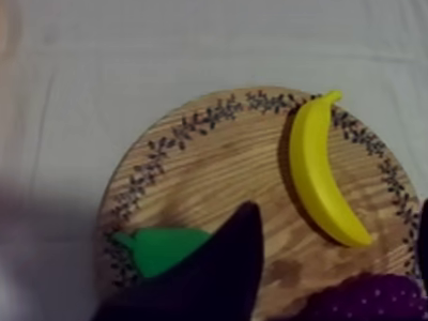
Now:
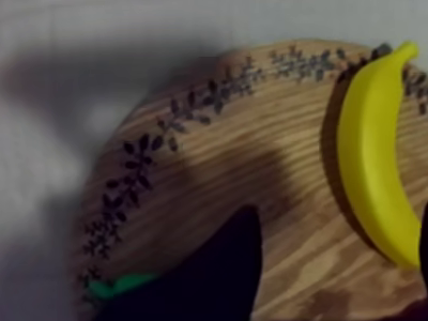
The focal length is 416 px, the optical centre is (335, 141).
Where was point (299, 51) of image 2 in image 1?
[264, 94]
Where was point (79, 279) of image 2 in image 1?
[104, 235]
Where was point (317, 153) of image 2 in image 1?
[275, 161]
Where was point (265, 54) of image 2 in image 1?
[243, 93]
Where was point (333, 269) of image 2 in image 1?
[287, 244]
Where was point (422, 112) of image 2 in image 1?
[346, 138]
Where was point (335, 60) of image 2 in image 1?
[287, 101]
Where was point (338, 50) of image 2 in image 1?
[289, 95]
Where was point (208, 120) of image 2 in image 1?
[205, 132]
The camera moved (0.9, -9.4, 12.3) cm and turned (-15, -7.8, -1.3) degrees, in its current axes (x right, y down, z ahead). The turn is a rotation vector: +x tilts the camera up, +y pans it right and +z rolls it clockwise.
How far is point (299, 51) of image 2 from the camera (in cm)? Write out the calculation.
Same point in image 1: (264, 94)
Lens distortion: small
Without the rotation = (264, 94) rotated by (15, 7.8, 1.3) degrees = (321, -22)
Disparity in y = -22 − 51 = -73 px
Pixels from centre = -22 − 141 = -163 px
Depth = (focal length × move down − pixels from centre × move ahead) / disparity = (416 × (-9.4) − (-163) × 12.3) / (-73) = (-3910.4 − (-2004.9)) / (-73) = -1905.5 / (-73) = 26.1 cm
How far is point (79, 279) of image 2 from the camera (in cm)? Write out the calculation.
Same point in image 1: (104, 235)
Lens distortion: too large to triangulate
Estimated depth ≈ 21.0 cm
